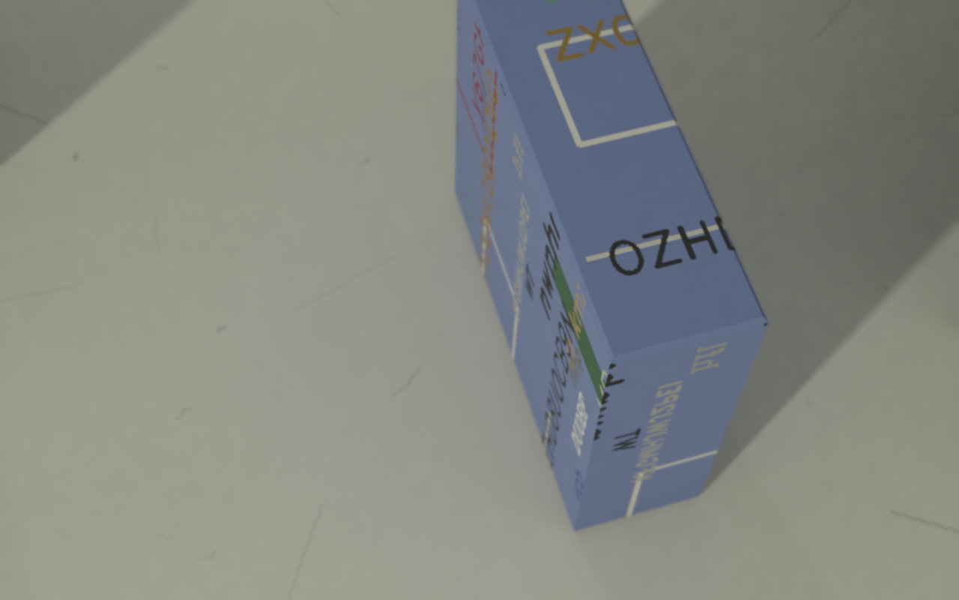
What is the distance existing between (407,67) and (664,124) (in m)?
0.111

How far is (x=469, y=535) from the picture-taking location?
28.5 centimetres

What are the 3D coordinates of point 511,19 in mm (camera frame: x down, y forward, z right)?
(-49, 255, 6)

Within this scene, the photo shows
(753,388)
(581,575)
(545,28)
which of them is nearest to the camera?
(545,28)

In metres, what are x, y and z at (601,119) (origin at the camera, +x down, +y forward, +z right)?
(-0.030, 0.245, 0.021)

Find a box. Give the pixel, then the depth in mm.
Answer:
[599, 252], 232 mm

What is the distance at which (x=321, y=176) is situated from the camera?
326mm

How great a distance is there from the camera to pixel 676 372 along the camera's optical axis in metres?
0.233

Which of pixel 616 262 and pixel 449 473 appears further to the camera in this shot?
pixel 449 473

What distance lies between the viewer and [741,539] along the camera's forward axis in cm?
28.5

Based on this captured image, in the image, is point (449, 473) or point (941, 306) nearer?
point (449, 473)

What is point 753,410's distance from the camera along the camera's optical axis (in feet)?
0.983

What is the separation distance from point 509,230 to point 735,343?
0.195 ft

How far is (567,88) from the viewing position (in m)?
0.248

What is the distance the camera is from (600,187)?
238 millimetres

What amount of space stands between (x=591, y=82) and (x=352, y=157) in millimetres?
94

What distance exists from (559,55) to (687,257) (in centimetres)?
4.5

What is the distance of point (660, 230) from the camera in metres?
0.234
